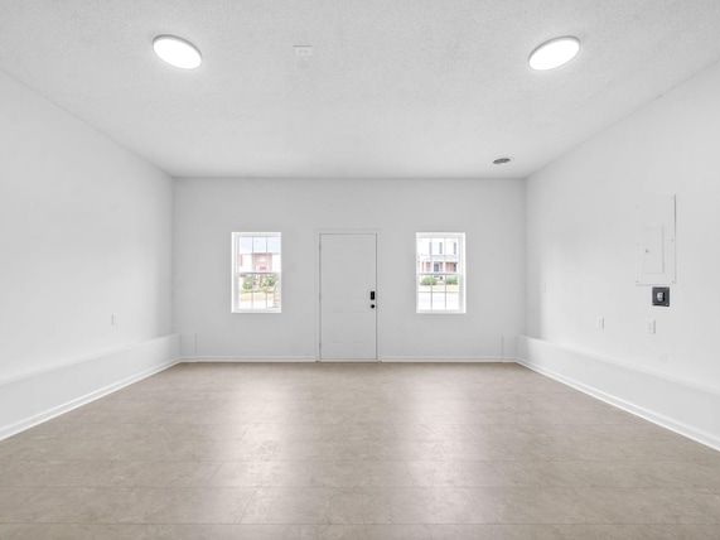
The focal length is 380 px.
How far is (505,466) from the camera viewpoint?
2.50 meters

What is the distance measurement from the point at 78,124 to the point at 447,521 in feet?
15.2

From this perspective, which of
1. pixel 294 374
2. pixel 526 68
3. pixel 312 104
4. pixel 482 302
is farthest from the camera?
pixel 482 302

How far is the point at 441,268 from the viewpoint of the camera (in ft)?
19.7

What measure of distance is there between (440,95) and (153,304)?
14.7 feet

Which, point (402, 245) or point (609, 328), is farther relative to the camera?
point (402, 245)

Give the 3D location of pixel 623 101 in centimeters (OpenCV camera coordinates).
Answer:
(234, -150, 347)

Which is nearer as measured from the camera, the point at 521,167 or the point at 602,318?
the point at 602,318

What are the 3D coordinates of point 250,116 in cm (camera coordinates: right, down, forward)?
(-108, -150, 374)

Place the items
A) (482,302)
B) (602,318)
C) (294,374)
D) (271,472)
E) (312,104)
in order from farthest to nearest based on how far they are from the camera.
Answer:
(482,302), (294,374), (602,318), (312,104), (271,472)

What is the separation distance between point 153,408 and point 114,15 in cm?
320

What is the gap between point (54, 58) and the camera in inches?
109

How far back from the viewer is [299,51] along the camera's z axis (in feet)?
8.80

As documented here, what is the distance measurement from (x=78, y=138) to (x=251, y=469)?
363 cm

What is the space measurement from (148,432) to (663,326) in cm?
443

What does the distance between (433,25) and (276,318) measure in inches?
174

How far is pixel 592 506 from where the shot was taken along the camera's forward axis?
2059 mm

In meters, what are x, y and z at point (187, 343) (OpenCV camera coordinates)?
(-2.61, 1.11, 5.75)

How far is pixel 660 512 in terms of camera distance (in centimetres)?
202

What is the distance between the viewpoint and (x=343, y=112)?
144 inches

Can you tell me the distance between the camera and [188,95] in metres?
3.31

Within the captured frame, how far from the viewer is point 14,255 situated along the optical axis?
3064 mm

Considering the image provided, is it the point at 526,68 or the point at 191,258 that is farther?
the point at 191,258
